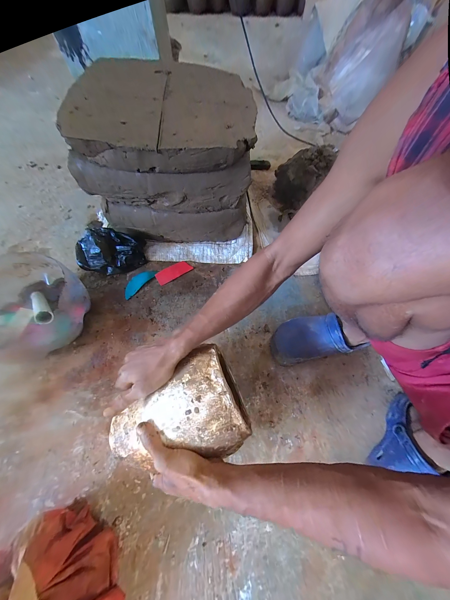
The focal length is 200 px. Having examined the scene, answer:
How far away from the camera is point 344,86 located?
0.873 meters

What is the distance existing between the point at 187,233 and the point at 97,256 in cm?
26.0

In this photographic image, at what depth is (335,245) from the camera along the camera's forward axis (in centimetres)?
16.8

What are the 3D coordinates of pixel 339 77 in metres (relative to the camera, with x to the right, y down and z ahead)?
(0.508, -0.989, 0.873)

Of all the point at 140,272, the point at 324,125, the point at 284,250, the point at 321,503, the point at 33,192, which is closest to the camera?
the point at 321,503

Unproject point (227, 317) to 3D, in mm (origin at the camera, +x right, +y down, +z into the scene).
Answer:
(4, 29, 334)

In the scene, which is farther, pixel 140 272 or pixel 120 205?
pixel 140 272

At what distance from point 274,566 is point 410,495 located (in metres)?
0.321

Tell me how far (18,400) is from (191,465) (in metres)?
0.444

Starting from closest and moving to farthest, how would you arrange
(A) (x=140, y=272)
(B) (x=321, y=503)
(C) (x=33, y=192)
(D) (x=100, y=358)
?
(B) (x=321, y=503) < (D) (x=100, y=358) < (A) (x=140, y=272) < (C) (x=33, y=192)

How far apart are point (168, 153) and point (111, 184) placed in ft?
0.582

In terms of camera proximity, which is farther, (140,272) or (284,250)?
(140,272)

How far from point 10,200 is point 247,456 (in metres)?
1.089

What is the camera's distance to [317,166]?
609mm

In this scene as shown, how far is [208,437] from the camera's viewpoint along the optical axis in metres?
0.290

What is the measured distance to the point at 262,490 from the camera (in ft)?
0.777

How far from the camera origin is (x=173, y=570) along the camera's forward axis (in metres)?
0.340

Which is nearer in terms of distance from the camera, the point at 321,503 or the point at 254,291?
the point at 321,503

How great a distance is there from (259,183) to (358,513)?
915 millimetres

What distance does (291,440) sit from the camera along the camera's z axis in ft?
1.402

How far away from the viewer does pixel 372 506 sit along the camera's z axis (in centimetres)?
20.1

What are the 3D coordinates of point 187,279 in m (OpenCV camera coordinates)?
(-0.112, -0.062, 0.592)

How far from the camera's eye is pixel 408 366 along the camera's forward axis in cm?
36.2
